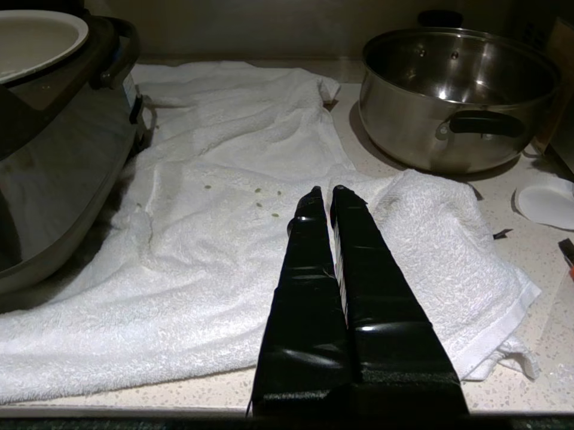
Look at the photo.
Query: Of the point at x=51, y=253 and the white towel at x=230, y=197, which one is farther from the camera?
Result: the white towel at x=230, y=197
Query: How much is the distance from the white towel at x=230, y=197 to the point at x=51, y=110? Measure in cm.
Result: approx. 20 centimeters
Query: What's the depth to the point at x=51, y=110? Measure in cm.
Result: approx. 30 centimeters
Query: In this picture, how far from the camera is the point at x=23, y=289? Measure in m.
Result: approx. 0.36 meters
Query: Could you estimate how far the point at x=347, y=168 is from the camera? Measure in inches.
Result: approx. 19 inches
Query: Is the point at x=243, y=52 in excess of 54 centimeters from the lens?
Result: yes
